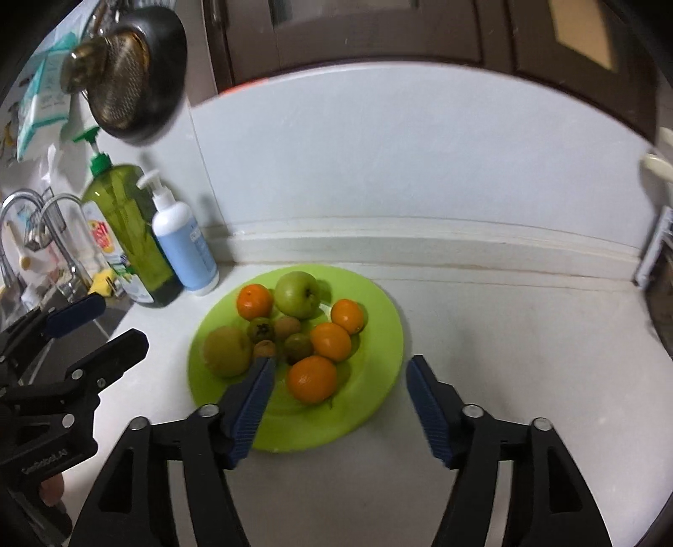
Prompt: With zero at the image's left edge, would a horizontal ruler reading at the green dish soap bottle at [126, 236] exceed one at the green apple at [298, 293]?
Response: no

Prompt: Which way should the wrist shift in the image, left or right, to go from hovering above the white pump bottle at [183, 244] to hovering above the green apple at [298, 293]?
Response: right

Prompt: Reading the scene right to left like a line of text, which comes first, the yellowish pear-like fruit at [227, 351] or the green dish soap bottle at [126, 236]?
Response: the yellowish pear-like fruit

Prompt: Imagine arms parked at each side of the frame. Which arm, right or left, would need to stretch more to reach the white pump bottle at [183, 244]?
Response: right

